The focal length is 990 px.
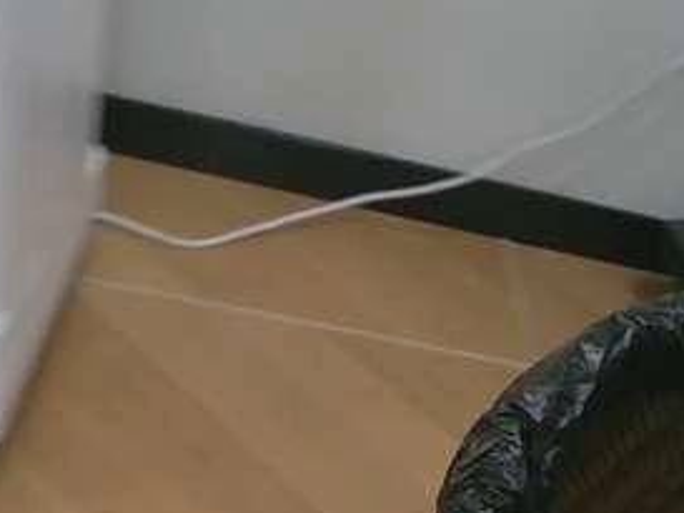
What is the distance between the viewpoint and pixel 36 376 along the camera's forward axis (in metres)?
0.697

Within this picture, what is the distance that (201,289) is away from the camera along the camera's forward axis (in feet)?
2.751

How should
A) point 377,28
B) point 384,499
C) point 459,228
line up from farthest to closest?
point 459,228 > point 377,28 > point 384,499

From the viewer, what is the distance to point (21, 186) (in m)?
0.517

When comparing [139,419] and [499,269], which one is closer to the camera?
[139,419]

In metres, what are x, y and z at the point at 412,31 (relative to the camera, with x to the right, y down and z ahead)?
(0.066, -0.204, 0.945)

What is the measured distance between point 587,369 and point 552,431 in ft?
0.054

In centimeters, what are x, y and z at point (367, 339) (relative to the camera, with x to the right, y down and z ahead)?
(2.1, 7.0, 83.0)

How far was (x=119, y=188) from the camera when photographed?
952 mm

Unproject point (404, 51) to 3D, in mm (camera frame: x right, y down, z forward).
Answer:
(59, -187, 955)

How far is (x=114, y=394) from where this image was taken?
0.699 m

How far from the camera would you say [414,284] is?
3.038ft

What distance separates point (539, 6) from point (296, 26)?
0.727ft

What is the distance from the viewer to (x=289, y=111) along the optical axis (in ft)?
3.240

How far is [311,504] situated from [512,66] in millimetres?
498

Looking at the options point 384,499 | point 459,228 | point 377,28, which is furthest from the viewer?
point 459,228

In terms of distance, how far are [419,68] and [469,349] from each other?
0.279 metres

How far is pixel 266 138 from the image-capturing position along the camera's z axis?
3.272 feet

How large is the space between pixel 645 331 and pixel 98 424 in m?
0.517

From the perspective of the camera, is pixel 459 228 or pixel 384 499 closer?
pixel 384 499

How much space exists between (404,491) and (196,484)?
145 mm

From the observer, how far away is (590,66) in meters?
0.954
